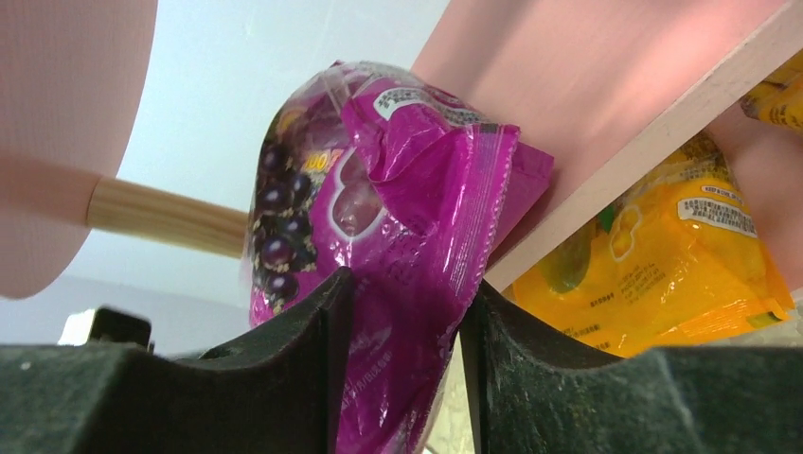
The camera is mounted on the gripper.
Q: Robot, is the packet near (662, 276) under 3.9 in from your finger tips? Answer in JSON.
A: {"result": false}
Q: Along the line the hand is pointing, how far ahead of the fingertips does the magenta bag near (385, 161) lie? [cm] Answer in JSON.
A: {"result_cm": 0.7}
